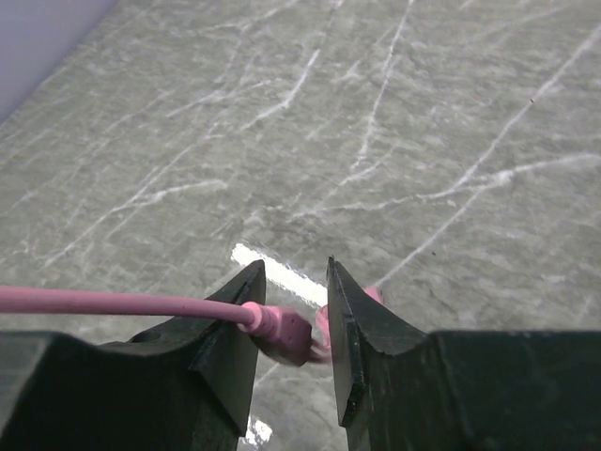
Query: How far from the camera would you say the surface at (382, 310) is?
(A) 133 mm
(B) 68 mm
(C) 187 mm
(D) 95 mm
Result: D
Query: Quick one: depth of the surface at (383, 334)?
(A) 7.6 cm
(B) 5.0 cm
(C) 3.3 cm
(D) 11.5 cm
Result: A
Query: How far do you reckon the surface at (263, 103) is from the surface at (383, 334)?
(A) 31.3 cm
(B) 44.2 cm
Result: B
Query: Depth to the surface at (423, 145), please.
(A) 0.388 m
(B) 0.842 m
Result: A
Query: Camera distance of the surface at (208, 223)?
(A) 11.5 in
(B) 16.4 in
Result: B
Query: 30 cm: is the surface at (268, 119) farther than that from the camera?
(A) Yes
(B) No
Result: A
